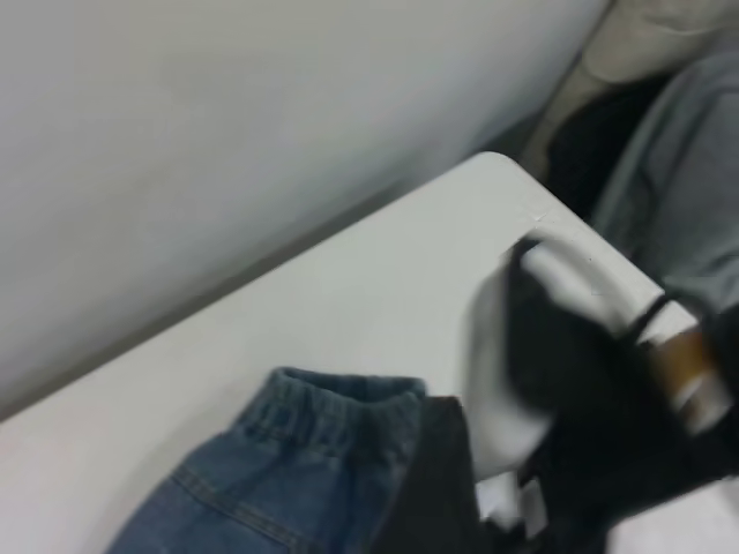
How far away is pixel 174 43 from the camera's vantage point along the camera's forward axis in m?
0.313

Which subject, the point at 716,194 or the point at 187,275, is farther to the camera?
the point at 716,194

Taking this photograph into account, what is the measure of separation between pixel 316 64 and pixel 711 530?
38.5 cm

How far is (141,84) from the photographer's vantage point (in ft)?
1.041

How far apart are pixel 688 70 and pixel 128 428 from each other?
1.908 ft

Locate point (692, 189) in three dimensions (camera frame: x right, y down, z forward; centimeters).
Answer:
(29.5, -9.0, 66.9)

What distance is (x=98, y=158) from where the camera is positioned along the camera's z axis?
334 mm

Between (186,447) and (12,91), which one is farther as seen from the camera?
(186,447)

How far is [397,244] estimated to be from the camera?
532 mm

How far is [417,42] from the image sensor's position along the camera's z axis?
465mm

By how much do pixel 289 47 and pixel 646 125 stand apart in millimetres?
447

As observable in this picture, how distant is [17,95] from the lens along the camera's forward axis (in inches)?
10.82

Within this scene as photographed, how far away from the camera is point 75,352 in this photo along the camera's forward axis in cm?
44.8

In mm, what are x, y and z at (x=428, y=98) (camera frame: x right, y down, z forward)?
(39, -143, 543)

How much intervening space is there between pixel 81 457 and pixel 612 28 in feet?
1.923

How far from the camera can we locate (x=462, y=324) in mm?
494

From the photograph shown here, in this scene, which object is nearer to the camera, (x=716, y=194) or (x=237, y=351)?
(x=237, y=351)
